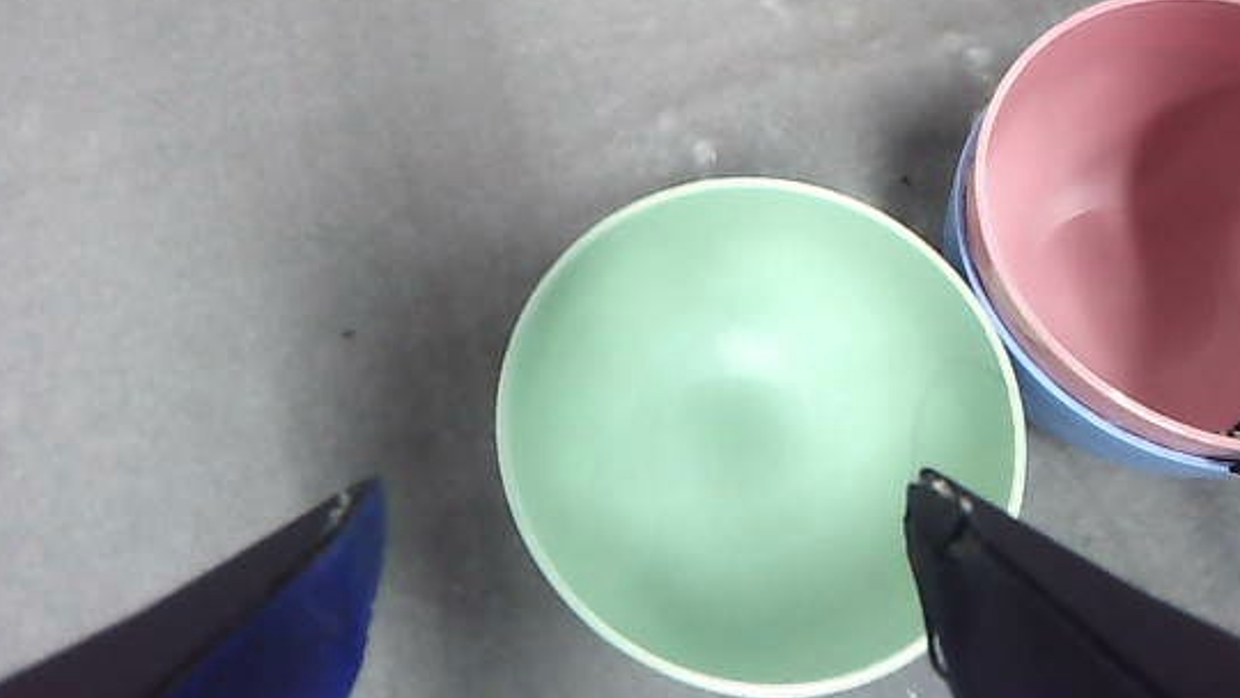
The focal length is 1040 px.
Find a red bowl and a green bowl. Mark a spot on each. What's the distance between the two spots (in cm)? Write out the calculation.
Red bowl: pixel (1160, 216), depth ~ 39.3 cm
Green bowl: pixel (758, 437), depth ~ 36.2 cm
Gap in the image plane ~ 17.3 cm
Depth gap = 39.3 - 36.2 = 3.1 cm
Total distance = sqrt(gap in the image plane**2 + depth gap**2) = sqrt(17.3**2 + 3.1**2) = 17.6 cm
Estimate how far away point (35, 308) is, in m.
0.383
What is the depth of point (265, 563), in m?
0.104
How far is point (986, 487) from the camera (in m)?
0.306
